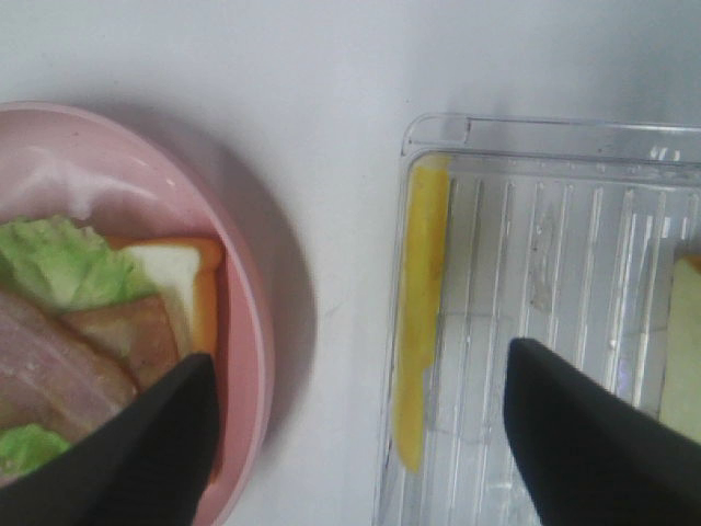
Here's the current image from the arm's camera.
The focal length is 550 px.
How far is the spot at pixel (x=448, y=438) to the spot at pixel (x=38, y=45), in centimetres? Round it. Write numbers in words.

twenty-six centimetres

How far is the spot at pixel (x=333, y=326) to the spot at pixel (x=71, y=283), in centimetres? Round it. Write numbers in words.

eleven centimetres

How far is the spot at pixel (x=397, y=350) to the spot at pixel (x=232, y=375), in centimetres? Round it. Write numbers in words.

seven centimetres

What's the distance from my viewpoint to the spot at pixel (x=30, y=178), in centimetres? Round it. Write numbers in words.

twenty-six centimetres

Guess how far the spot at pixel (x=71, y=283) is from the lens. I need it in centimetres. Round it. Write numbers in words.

twenty-three centimetres

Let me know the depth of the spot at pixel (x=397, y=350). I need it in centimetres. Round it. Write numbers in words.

twenty-four centimetres

